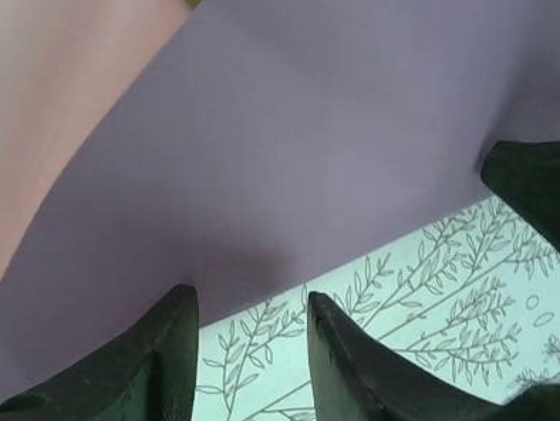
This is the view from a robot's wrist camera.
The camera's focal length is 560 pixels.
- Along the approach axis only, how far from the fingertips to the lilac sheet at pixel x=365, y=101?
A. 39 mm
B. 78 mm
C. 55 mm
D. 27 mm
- C
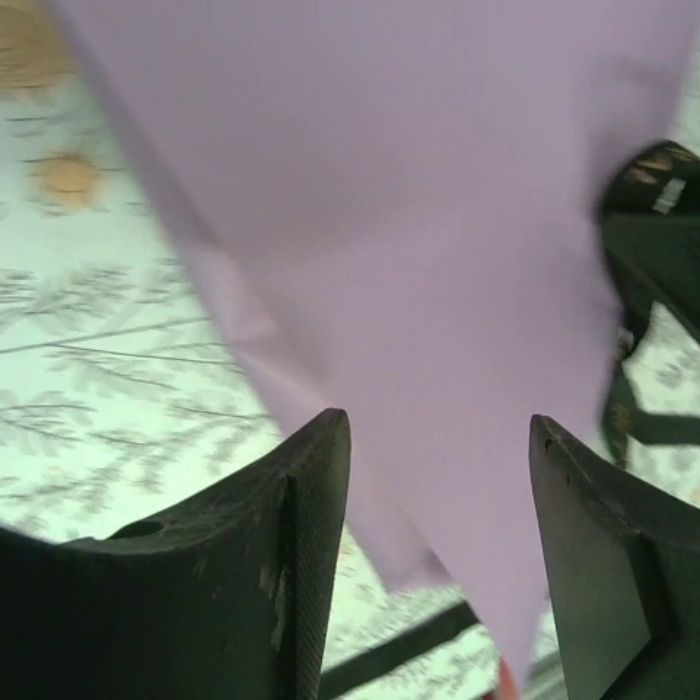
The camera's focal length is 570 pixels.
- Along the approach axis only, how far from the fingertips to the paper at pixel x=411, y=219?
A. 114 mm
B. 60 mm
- A
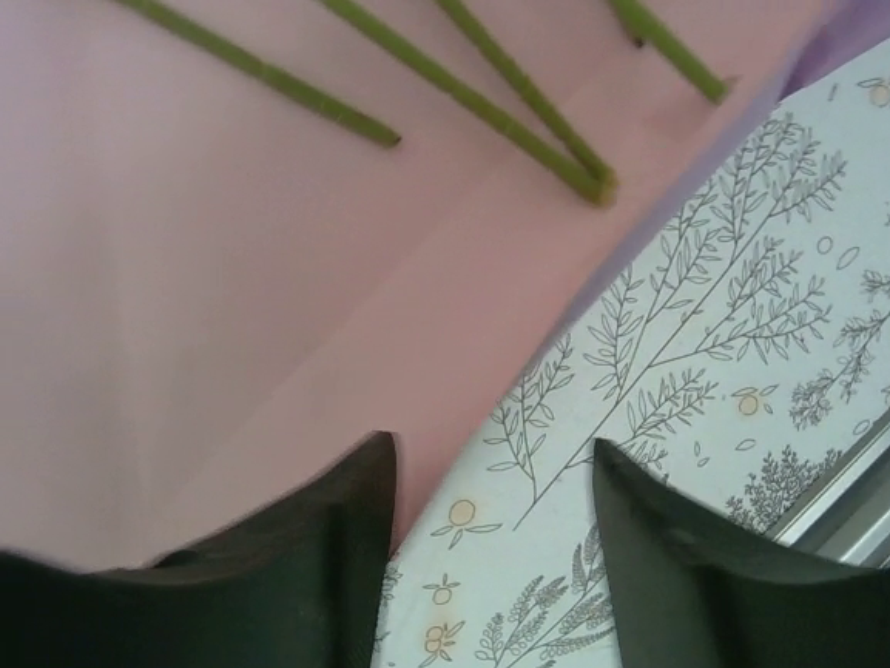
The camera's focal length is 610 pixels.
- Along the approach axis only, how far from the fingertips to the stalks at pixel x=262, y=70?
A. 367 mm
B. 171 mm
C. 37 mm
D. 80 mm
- D
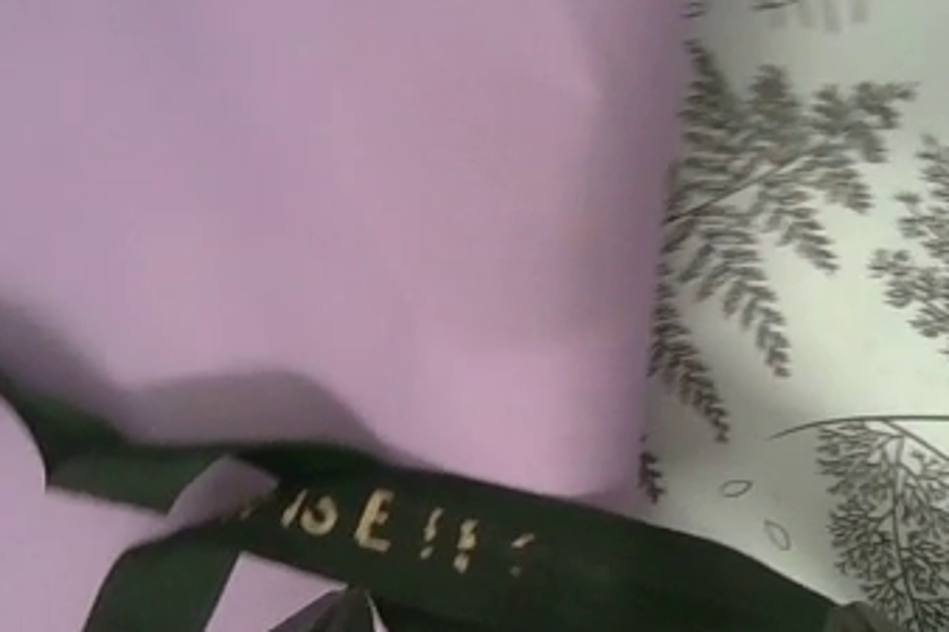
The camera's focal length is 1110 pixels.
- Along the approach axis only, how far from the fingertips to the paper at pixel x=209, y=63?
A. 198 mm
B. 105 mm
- B
